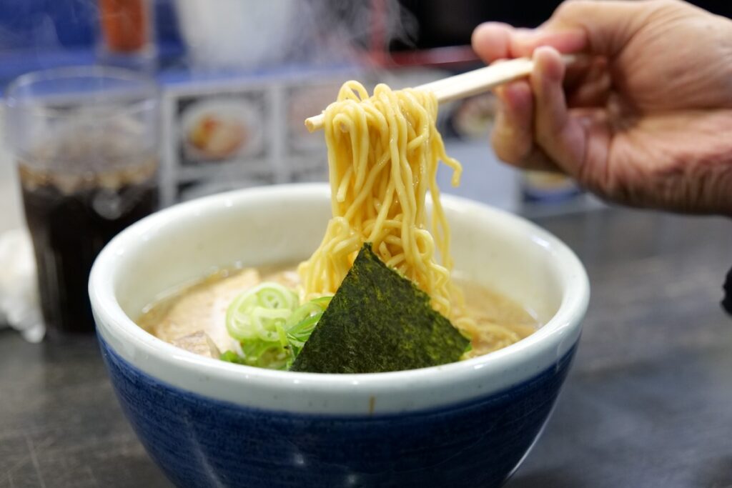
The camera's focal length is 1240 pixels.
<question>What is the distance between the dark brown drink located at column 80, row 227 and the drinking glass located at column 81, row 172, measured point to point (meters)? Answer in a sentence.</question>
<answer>The dark brown drink located at column 80, row 227 and the drinking glass located at column 81, row 172 are 0.030 meters apart.</answer>
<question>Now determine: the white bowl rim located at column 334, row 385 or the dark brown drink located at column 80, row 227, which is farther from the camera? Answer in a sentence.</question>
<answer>Looking at the white bowl rim located at column 334, row 385 and the dark brown drink located at column 80, row 227, the one further back is the dark brown drink.</answer>
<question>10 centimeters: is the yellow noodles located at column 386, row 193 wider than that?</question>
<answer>No.</answer>
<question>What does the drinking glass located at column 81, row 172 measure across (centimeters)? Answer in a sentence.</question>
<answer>The estimated width of the drinking glass located at column 81, row 172 is 7.4 centimeters.</answer>
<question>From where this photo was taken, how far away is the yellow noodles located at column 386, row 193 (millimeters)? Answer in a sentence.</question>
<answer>In camera coordinates, the yellow noodles located at column 386, row 193 has a depth of 519 millimeters.</answer>
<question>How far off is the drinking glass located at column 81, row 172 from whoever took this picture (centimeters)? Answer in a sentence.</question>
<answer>Looking through the camera, the drinking glass located at column 81, row 172 is about 65.1 centimeters away.</answer>
